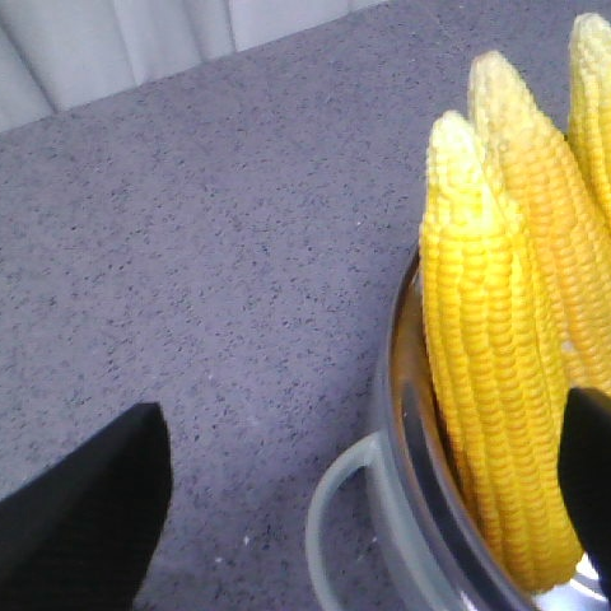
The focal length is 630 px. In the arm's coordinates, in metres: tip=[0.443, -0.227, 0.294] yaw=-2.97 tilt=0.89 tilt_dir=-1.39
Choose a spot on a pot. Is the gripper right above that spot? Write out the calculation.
Pot: pixel (442, 565)
Spot straight below the gripper: (354, 566)
Offset right in the image ≈ 0.026 m
Offset up in the image ≈ -0.013 m
Image right, in the arm's axes = (cos(yaw), sin(yaw)) = (cos(-2.97), sin(-2.97)) = (-0.985, -0.171)
Image up, in the arm's axes = (-sin(yaw), cos(yaw)) = (0.171, -0.985)
Move = offset right × image right + offset up × image up = 0.026 × (-0.985, -0.171) + (-0.013) × (0.171, -0.985) = (-0.028, 0.008) m
New position = tip + move = (0.443, -0.227) + (-0.028, 0.008) = (0.415, -0.219) m
Distance to move = √((-0.028)² + 0.008²) = 0.029 m
Lined up (within 0.02 m)? 0.029 ≥ 0.02, so no
